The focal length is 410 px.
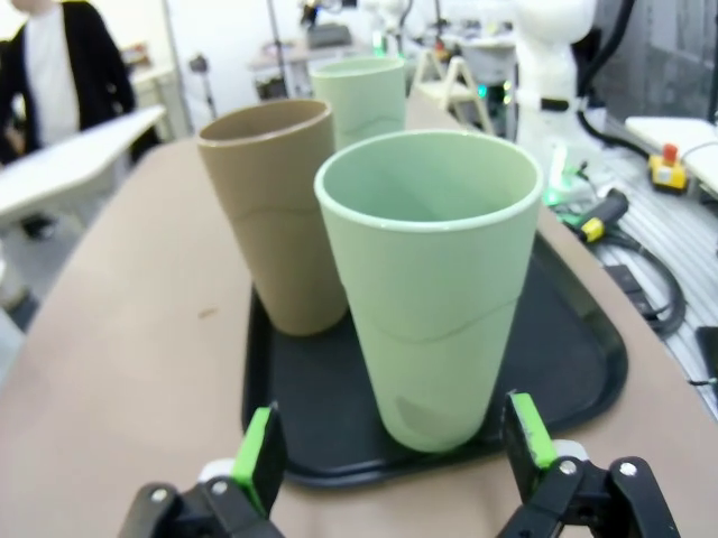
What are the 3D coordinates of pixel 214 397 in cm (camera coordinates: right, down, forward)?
(-10.3, 8.7, 27.1)

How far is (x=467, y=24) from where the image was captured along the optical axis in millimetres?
2013

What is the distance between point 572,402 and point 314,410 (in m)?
0.17

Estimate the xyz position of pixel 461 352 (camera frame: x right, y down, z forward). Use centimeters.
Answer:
(4.0, 3.1, 15.7)

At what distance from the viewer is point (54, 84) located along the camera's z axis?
1.06m

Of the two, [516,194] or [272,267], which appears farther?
[272,267]

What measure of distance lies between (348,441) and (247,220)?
145mm

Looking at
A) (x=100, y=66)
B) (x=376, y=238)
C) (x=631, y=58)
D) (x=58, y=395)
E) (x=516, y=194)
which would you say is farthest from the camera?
(x=631, y=58)

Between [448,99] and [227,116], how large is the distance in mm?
1529

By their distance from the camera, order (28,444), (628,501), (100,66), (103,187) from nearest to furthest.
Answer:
(628,501) < (28,444) < (103,187) < (100,66)

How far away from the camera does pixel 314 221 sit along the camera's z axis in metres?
0.24

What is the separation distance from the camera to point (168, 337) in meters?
0.32

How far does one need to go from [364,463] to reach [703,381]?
0.42m

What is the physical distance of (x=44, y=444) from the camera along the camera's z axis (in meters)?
0.24

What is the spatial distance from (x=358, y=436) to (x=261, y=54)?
2.18 meters

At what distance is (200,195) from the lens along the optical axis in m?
0.54

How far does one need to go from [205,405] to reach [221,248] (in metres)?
0.20

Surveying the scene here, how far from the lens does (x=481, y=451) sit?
21.0cm

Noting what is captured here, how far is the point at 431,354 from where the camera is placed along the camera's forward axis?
15.7 cm

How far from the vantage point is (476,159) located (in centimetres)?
17.6

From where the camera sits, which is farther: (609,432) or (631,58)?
(631,58)

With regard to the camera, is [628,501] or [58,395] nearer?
[628,501]

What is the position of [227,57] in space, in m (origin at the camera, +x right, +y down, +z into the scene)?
(-1.021, -1.676, 2.729)
